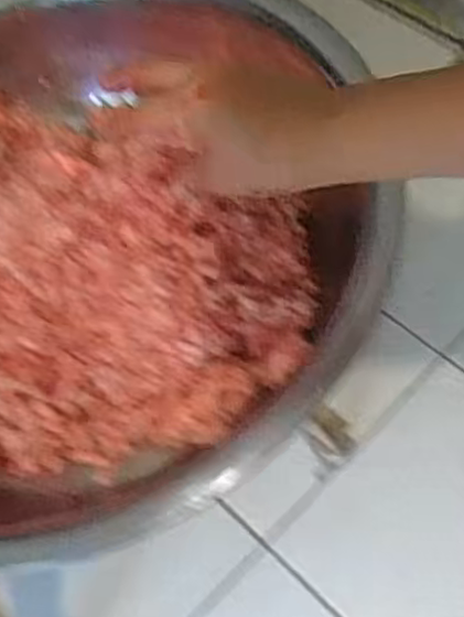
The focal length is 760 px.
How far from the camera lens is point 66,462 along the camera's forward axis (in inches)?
27.47

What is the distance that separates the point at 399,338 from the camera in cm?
115.6

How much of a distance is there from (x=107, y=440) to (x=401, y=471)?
569 millimetres

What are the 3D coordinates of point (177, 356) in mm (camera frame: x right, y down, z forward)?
(-48, 43, 690)

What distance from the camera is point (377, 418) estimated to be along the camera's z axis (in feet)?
3.73

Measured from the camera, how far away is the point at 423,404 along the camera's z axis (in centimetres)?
115.5

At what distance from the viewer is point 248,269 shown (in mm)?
714

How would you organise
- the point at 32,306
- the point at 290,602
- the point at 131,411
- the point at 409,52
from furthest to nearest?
the point at 409,52 → the point at 290,602 → the point at 32,306 → the point at 131,411

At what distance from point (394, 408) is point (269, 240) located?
521 millimetres

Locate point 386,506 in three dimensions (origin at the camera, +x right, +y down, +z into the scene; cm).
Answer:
(22.3, 28.6, 109.0)

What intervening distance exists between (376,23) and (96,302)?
1.12 m

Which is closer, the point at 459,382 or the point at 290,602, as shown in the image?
the point at 290,602

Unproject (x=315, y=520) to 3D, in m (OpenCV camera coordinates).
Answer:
(0.118, 0.299, 1.069)

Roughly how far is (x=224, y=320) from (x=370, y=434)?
0.52 m

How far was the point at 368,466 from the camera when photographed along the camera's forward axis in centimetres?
111.3

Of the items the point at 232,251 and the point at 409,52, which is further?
the point at 409,52

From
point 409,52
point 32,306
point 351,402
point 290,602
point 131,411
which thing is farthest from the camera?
point 409,52

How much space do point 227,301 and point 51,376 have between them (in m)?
0.18

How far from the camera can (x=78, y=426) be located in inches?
27.57

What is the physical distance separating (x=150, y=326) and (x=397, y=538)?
582 millimetres

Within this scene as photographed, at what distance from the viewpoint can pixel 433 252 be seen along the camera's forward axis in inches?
45.07

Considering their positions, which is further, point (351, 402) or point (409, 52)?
point (409, 52)

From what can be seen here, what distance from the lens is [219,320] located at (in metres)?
0.69
